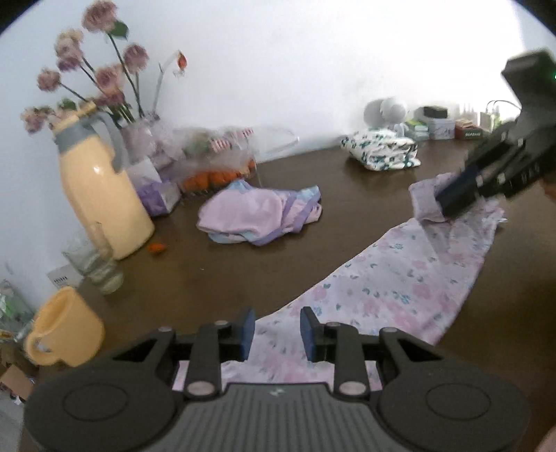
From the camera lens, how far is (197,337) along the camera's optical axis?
90mm

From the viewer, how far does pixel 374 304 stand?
246mm

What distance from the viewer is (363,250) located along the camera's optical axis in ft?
1.08

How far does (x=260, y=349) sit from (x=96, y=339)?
0.26 meters

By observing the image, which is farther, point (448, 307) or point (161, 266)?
point (161, 266)

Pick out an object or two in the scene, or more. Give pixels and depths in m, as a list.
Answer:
- floral garment (392, 288): 0.254 m
- jug (101, 194): 0.399 m
- brown table (215, 278): 0.356 m

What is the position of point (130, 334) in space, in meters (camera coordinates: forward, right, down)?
(0.302, -0.203, 0.114)

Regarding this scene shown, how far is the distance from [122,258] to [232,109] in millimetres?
484

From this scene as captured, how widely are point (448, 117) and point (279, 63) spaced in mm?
579

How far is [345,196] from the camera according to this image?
45.4cm

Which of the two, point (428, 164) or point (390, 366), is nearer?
point (390, 366)

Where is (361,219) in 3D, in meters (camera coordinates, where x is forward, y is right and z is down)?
(0.384, 0.129, -0.049)

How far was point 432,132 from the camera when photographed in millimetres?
620

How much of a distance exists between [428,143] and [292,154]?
16.05 inches

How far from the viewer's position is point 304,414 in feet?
0.16

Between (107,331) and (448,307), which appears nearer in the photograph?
(448,307)

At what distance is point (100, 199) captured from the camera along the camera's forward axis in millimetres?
402

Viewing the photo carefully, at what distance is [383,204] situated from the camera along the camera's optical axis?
0.41 meters
